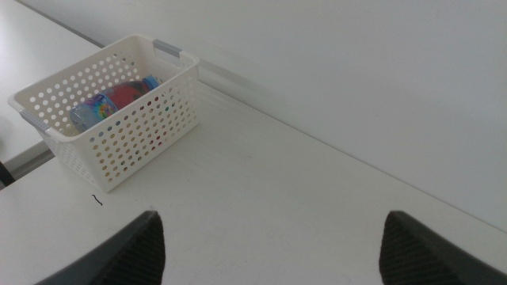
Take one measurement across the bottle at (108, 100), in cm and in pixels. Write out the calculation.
Real size ~ 16.3 cm
Opposite edges: (73, 122), (150, 76)
Size in the image = sqrt((150 - 73)**2 + (122 - 76)**2) = 90 px
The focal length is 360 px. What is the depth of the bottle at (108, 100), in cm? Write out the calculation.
Depth = focal length * real size / size in the image = 360 * 16.3 / 90 = 65.2 cm
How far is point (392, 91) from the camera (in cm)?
52.0
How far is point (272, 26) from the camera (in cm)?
59.7
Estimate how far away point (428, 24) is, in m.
0.430
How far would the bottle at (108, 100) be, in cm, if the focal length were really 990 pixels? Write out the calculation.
Depth = focal length * real size / size in the image = 990 * 16.3 / 90 = 179.3 cm
